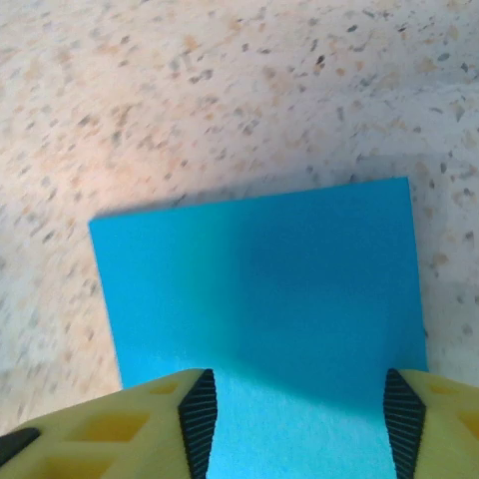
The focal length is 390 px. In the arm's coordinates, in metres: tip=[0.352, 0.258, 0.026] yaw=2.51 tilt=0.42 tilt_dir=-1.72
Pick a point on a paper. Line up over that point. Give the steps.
Paper: pixel (263, 289)
Going straight down, the gripper lands at: (311, 363)
Gap right in the image ~ -0.013 m
Gap up in the image ~ 0.021 m
Image right, in the arm's axes = (cos(yaw), sin(yaw)) = (cos(2.51), sin(2.51)) = (-0.807, 0.590)
Image up, in the arm's axes = (-sin(yaw), cos(yaw)) = (-0.590, -0.807)
Move = gap right * image right + gap up * image up = -0.013 * (-0.807, 0.590) + 0.021 * (-0.590, -0.807) = (-0.002, -0.025) m
Goal = tip + move = (0.352, 0.258) + (-0.002, -0.025) = (0.350, 0.233) m
Distance to move = sqrt((-0.002)**2 + (-0.025)**2) = 0.025 m
Already lined up (within 0.02 m)? 0.025 >= 0.02, so no
